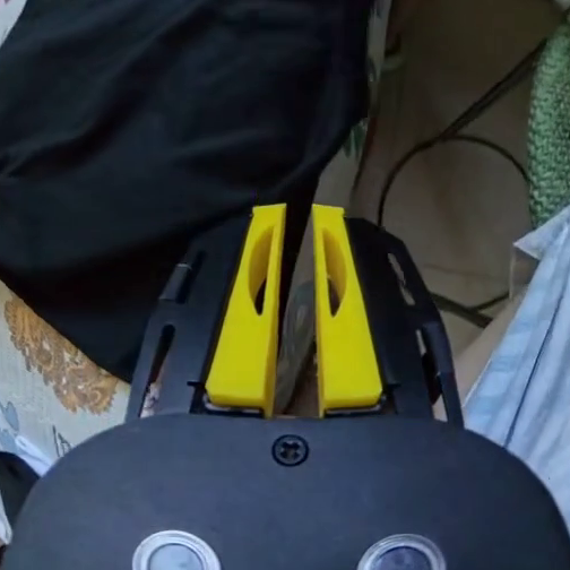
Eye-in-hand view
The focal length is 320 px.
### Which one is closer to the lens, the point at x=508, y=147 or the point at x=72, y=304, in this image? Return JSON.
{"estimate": "point at x=72, y=304"}

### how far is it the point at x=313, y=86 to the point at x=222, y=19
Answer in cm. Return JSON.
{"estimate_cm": 10.2}

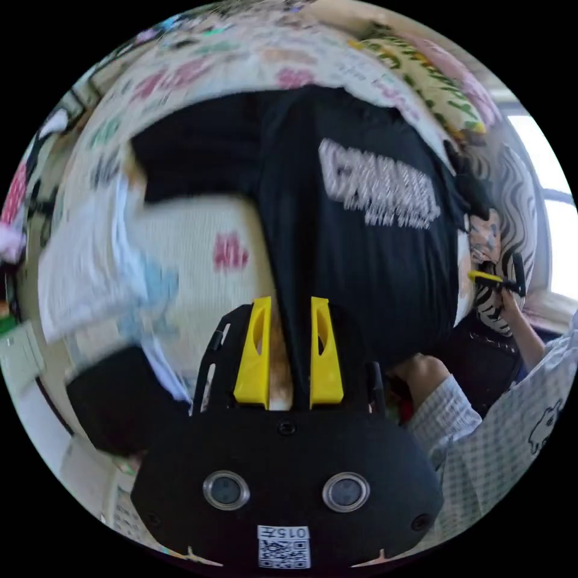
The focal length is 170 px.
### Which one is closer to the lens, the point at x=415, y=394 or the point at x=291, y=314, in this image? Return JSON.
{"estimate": "point at x=291, y=314"}

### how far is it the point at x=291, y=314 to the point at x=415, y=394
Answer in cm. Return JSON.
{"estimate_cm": 64.6}

